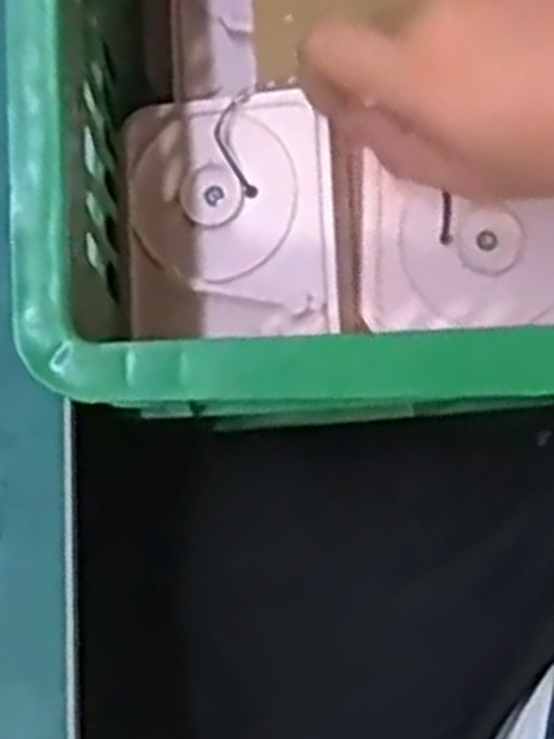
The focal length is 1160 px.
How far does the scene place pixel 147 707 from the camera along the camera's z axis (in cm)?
52.5

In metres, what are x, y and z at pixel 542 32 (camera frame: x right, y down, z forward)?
(0.097, -0.122, 0.412)

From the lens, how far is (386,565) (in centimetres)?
51.5

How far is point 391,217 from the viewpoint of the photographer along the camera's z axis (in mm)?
489

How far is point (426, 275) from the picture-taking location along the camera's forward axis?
49.2 cm

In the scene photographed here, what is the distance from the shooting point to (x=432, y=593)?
514 millimetres

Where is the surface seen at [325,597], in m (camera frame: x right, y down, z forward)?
(0.021, 0.097, 0.518)

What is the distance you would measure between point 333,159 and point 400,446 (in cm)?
12.8

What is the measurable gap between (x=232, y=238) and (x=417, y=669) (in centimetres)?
19.8

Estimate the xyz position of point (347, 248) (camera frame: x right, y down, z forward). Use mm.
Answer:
(30, -52, 490)

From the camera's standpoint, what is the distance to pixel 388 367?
1.173 feet

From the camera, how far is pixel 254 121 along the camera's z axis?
1.634 feet

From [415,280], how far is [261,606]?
0.16 metres

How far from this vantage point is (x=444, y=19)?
41.9cm

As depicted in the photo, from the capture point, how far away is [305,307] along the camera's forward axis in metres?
0.48
